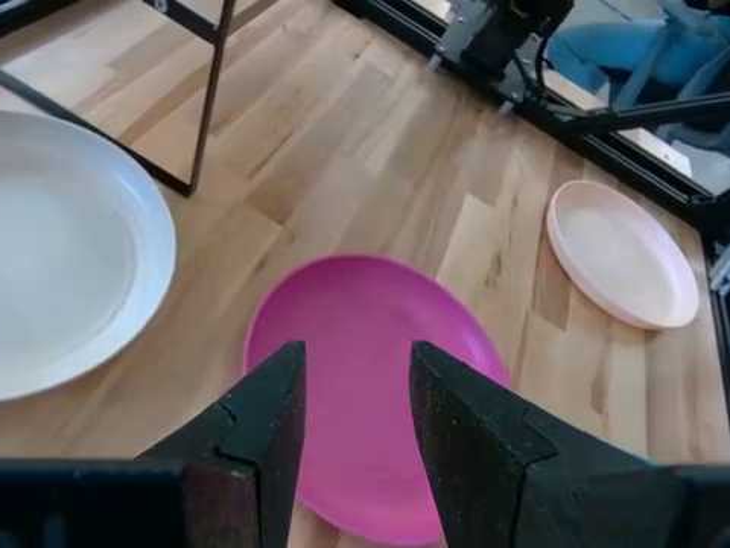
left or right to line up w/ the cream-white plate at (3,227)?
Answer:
Left
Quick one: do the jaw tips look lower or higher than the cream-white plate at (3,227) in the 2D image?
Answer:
Lower
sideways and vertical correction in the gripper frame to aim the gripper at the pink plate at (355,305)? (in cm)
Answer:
1.6 centimetres to the right, 9.1 centimetres down
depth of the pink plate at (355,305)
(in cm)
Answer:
37.3 centimetres
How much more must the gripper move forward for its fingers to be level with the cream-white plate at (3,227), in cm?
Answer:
20.4 centimetres
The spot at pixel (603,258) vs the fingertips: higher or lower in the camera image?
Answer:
Higher
